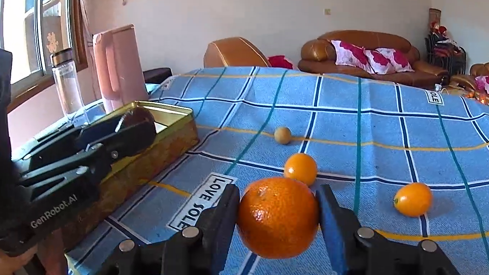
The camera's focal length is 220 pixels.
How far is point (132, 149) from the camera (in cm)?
12.4
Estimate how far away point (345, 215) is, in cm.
8.5
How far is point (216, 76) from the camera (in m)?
0.495
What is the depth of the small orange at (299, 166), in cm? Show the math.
Actual span ≈ 3.5 cm
Opposite edges: (286, 162), (316, 173)
Span in the image = sqrt((316 - 286)^2 + (173 - 162)^2) = 32 px
Depth = focal length * actual span / span in the image = 220 * 3.5 / 32 = 24.1 cm
